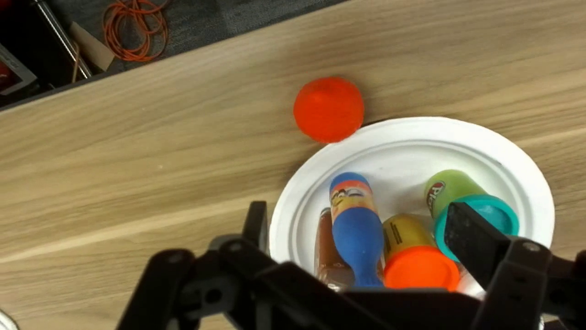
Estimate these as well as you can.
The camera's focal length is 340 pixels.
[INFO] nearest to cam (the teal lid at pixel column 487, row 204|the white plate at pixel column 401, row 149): The teal lid
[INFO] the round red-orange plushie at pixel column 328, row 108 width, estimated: 2 inches
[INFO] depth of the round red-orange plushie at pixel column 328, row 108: 8 inches
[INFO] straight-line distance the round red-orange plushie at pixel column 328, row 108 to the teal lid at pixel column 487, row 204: 5 inches
